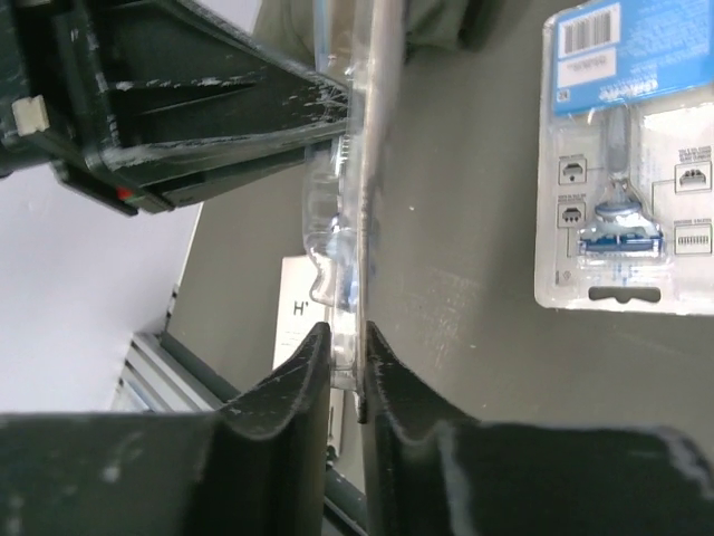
Give the depth of the spot at (533, 226) relative to the camera. Use centimeters. Format: JSON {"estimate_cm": 29.0}
How far back from the lens is the spot at (550, 413)? Use centimeters. Format: JSON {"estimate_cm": 26.7}
Out of the spot at (128, 187) and the spot at (212, 211), which is closer in? Format: JSON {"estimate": "spot at (128, 187)"}
